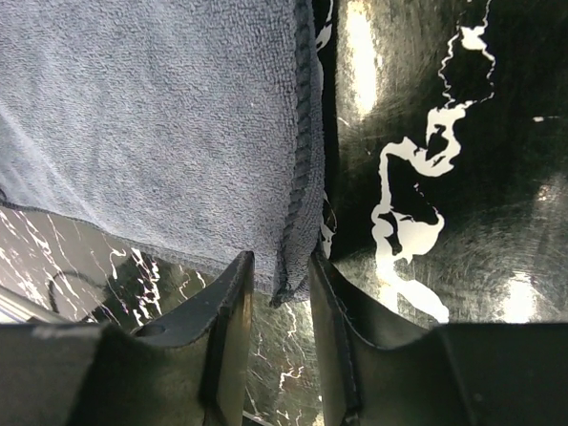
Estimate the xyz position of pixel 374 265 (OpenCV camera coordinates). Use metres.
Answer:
(0.033, 0.019, 0.138)

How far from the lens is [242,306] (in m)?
0.11

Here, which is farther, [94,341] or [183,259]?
[183,259]

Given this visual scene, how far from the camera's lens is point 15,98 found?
7.51 inches

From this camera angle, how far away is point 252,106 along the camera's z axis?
12.2 centimetres

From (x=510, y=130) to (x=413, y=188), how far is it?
3.0 centimetres

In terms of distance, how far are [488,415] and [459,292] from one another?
105mm

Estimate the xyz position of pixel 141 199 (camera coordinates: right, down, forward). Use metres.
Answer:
(-0.069, -0.007, 0.183)

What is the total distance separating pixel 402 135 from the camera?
105 mm

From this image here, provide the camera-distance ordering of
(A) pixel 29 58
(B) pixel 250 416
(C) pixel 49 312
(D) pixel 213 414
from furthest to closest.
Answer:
(C) pixel 49 312, (B) pixel 250 416, (A) pixel 29 58, (D) pixel 213 414

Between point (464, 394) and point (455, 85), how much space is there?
0.08 metres

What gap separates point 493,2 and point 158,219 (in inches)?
6.22

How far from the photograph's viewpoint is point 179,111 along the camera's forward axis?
140 millimetres

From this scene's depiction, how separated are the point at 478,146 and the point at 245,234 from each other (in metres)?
0.10

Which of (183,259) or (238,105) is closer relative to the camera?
(238,105)

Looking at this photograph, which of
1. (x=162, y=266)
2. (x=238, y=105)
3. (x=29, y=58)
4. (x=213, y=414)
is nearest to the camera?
(x=213, y=414)

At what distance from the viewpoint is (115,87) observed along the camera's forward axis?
151 millimetres

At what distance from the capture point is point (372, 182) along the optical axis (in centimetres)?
11.9

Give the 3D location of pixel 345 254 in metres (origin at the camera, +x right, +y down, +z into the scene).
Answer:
(0.023, 0.016, 0.142)

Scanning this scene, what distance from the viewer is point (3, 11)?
0.522 feet

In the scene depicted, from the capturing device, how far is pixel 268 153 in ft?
0.43

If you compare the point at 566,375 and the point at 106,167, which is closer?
the point at 566,375

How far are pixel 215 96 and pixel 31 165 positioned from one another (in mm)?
161
